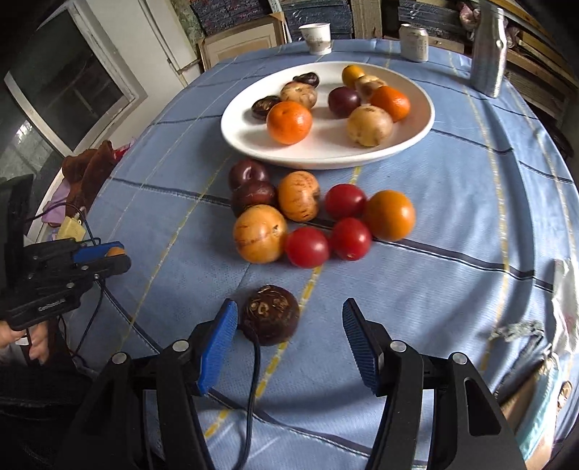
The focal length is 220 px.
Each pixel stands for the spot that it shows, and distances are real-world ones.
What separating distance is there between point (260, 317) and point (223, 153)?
220mm

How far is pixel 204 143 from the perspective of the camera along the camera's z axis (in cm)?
29.2

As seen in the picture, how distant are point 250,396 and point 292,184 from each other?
0.163 m

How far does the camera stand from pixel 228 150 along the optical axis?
0.266 meters

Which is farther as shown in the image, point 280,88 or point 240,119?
point 280,88

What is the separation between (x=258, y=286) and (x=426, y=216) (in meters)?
0.152

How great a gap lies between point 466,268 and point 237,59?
0.789 m

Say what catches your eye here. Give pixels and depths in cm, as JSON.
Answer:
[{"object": "white plate", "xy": [325, 144], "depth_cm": 21.3}]

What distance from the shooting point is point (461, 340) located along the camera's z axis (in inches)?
4.40

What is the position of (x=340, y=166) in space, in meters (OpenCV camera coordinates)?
(0.041, -0.067, 0.174)

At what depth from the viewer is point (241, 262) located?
0.188 meters

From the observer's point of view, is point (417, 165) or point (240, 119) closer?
point (417, 165)

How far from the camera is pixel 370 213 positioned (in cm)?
14.8

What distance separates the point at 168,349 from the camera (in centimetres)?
7.0

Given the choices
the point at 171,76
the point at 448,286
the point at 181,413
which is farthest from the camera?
the point at 171,76

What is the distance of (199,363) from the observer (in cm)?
6.7

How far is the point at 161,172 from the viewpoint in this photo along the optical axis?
0.294 m

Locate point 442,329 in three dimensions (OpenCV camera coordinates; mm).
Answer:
(106, 58, 123)
